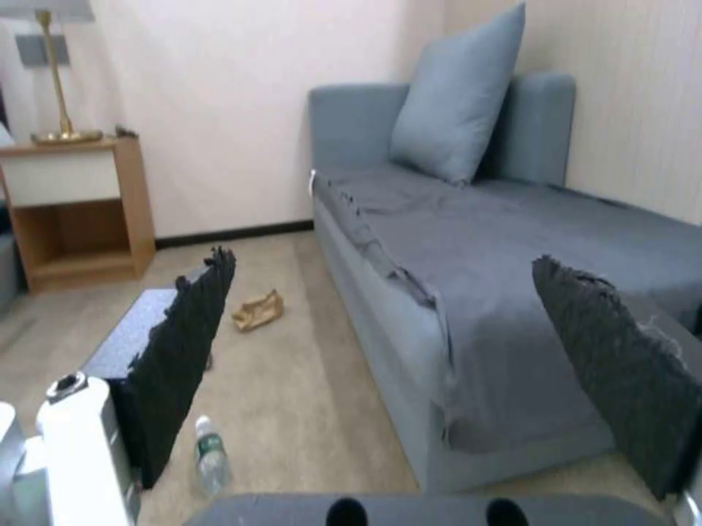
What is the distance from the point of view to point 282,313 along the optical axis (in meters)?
1.259

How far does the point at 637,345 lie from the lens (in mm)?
80

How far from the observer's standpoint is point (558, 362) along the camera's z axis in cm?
56.9

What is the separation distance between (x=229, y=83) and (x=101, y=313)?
3.182ft

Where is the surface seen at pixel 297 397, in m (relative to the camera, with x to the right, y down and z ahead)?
(-0.137, 0.257, 0.909)

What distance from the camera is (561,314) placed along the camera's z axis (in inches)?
4.20

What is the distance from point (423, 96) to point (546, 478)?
1167mm

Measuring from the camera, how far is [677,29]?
87.3 centimetres

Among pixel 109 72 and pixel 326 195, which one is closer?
pixel 326 195

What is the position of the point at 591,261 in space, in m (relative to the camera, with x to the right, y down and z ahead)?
(0.470, -0.004, 0.690)

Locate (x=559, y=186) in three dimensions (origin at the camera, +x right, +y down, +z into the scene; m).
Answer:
(0.727, -0.205, 1.230)

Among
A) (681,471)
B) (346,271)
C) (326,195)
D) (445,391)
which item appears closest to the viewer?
(681,471)

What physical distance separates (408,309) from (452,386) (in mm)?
134

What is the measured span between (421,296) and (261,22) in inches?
60.71

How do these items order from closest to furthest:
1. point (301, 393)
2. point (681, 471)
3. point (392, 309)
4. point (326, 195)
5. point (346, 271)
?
1. point (681, 471)
2. point (392, 309)
3. point (301, 393)
4. point (346, 271)
5. point (326, 195)

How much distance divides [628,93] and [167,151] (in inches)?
72.62

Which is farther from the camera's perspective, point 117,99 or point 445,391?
point 117,99

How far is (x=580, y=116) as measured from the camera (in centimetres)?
116.1

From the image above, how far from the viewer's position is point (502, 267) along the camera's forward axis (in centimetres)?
66.9

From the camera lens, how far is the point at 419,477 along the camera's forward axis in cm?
68.7

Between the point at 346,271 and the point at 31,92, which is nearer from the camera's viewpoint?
the point at 346,271

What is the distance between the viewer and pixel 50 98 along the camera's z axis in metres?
1.560

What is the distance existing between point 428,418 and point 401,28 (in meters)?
1.694
